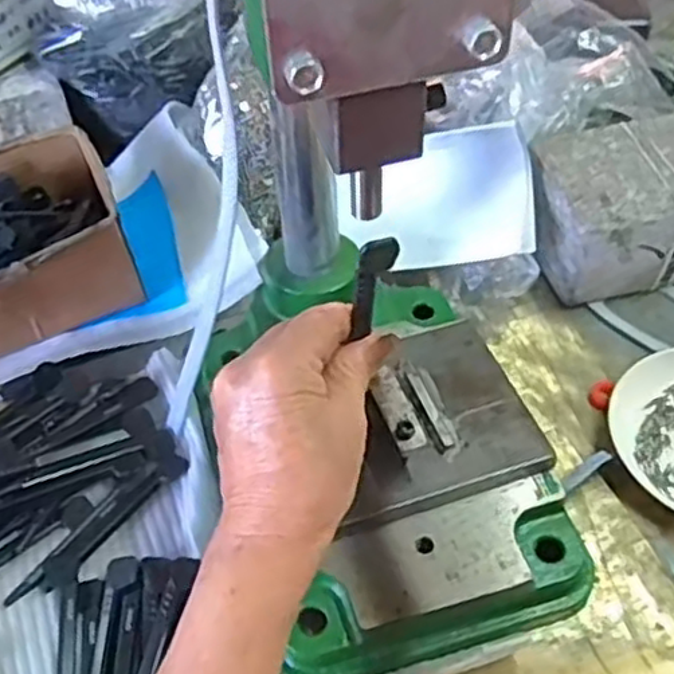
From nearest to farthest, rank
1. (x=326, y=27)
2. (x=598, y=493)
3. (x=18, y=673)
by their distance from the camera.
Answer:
(x=326, y=27)
(x=18, y=673)
(x=598, y=493)

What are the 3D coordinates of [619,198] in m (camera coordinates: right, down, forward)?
(0.172, -0.084, 0.511)

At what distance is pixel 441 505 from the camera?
1.303 ft

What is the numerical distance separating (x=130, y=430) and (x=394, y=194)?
9.04 inches

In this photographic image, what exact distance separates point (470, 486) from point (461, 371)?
0.07 meters

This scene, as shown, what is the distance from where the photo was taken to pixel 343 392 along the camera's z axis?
13.54 inches

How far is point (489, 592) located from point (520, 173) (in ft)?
0.90

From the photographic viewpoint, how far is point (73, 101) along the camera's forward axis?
600 mm

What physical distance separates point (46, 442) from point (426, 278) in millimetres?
249

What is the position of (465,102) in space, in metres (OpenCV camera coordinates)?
(0.083, -0.150, 0.545)

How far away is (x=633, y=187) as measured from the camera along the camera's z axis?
518 millimetres

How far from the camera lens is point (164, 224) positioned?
1.848 ft

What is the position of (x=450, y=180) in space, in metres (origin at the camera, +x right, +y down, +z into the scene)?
(0.073, -0.100, 0.543)

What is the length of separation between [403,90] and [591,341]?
0.29 meters

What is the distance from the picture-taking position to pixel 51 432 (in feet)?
1.50

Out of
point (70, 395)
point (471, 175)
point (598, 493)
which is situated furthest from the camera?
point (471, 175)

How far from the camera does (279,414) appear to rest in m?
0.32

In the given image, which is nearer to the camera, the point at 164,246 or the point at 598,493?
the point at 598,493

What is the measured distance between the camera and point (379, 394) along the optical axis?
1.305 feet

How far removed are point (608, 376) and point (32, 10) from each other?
0.45 m

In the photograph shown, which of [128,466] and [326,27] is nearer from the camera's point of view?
[326,27]

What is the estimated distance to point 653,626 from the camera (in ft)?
1.28

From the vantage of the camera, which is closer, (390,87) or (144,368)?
(390,87)
